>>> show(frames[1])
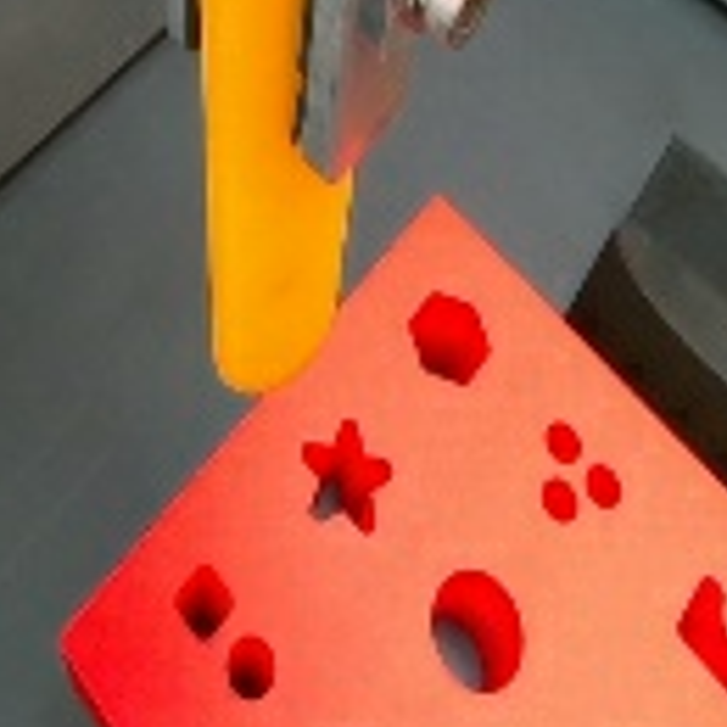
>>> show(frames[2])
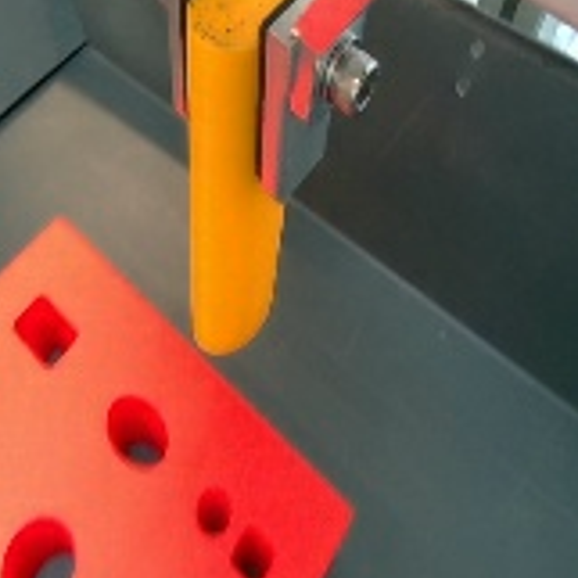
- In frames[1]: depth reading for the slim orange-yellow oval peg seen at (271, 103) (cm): 14.6
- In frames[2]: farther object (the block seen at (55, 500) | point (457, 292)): point (457, 292)
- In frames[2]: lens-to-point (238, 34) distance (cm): 12.2
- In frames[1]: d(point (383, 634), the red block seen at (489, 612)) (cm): 5.2
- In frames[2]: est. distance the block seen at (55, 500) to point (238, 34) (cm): 22.5
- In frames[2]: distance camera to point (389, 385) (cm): 38.8
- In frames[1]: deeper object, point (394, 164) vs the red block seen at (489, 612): point (394, 164)
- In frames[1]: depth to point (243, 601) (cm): 33.8
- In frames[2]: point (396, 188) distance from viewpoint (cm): 40.0
